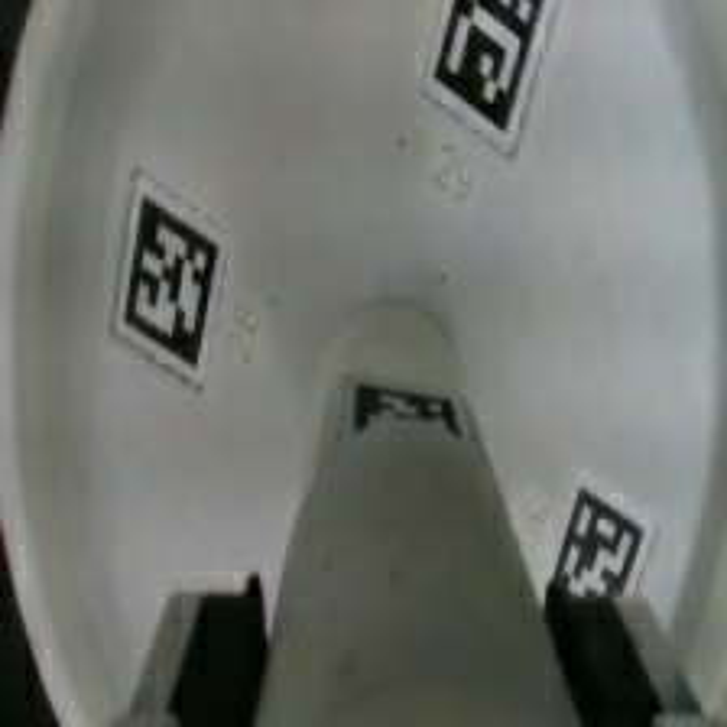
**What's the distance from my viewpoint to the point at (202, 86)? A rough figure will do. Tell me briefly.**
0.13m or so.

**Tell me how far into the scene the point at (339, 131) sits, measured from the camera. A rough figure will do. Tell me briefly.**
The depth is 0.13m.

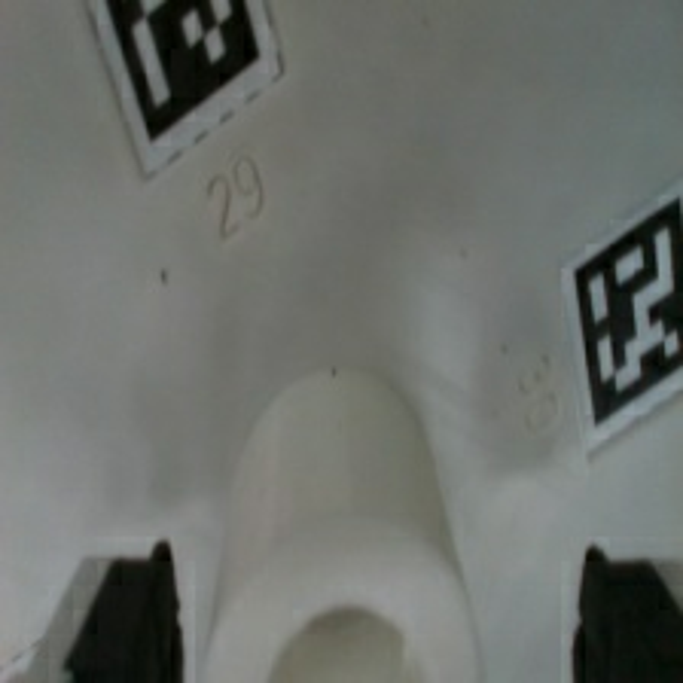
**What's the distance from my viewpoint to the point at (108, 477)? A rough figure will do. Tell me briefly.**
0.09m or so.

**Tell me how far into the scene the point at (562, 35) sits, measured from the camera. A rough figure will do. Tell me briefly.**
The depth is 0.08m.

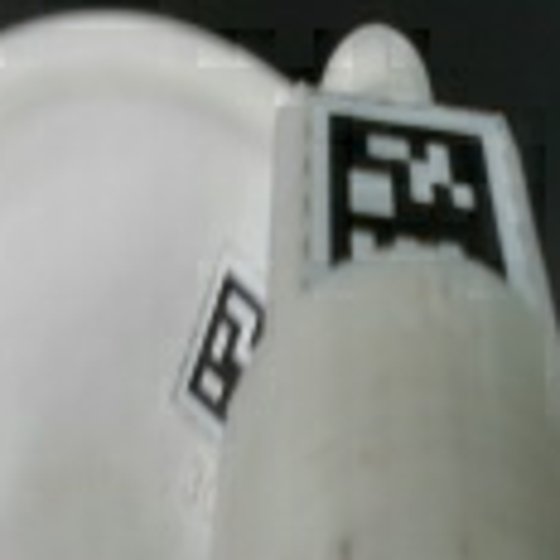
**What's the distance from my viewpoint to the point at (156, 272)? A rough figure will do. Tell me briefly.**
0.19m or so.

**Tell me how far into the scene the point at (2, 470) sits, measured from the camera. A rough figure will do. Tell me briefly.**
The depth is 0.19m.

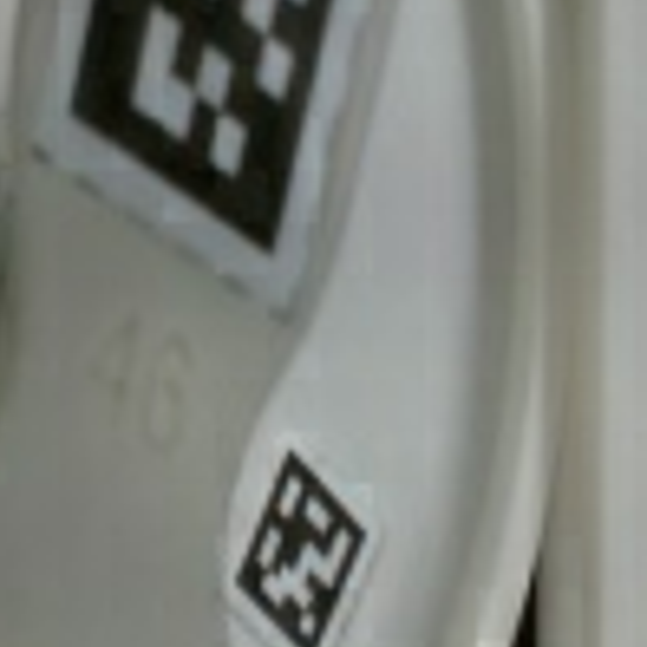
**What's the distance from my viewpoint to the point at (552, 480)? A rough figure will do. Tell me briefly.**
0.22m or so.

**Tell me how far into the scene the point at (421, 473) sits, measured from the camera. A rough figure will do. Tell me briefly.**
The depth is 0.22m.

